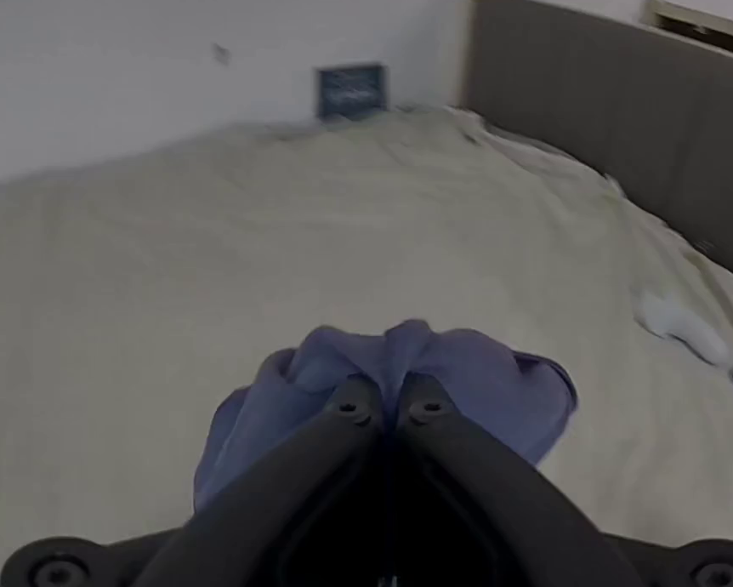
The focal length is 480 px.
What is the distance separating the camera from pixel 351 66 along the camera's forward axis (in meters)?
1.05

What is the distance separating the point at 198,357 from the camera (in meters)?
0.51

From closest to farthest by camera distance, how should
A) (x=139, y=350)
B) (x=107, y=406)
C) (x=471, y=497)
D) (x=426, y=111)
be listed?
(x=471, y=497) → (x=107, y=406) → (x=139, y=350) → (x=426, y=111)

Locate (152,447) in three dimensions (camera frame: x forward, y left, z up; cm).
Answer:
(42.6, 19.9, -15.5)

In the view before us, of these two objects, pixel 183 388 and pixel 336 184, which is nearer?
pixel 183 388

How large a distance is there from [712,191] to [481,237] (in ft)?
1.13

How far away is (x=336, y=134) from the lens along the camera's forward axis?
3.229 feet

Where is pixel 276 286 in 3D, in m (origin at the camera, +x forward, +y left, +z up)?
(0.606, 0.112, 0.007)

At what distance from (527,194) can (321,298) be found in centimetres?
38.5

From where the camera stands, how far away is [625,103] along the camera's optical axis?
65.1 centimetres

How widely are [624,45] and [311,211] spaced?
22.37 inches

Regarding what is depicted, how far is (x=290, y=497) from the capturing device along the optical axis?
74mm

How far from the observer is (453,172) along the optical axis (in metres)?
0.81

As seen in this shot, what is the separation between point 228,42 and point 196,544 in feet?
3.44

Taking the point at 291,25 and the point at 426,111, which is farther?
the point at 426,111

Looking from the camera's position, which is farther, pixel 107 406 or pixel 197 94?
pixel 197 94

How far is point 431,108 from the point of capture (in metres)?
1.09

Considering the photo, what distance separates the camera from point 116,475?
0.40 meters

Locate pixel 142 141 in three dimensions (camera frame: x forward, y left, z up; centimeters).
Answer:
(96.2, 50.4, 31.3)

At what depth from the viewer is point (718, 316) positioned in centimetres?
51.9

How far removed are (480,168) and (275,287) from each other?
1.423 ft

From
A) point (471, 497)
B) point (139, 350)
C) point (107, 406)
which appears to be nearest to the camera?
point (471, 497)

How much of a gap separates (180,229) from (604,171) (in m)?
0.70
